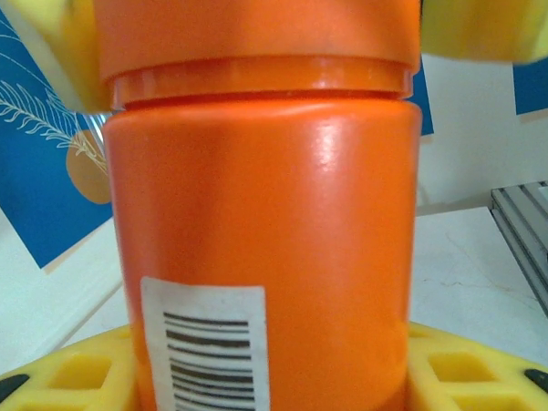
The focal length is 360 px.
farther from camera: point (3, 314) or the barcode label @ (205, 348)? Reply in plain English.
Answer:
Looks like point (3, 314).
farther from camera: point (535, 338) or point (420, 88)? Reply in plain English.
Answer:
Looks like point (420, 88).
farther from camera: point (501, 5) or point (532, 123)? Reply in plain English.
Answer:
Looks like point (532, 123).
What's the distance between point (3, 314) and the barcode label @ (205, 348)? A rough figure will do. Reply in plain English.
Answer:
Around 67 cm.
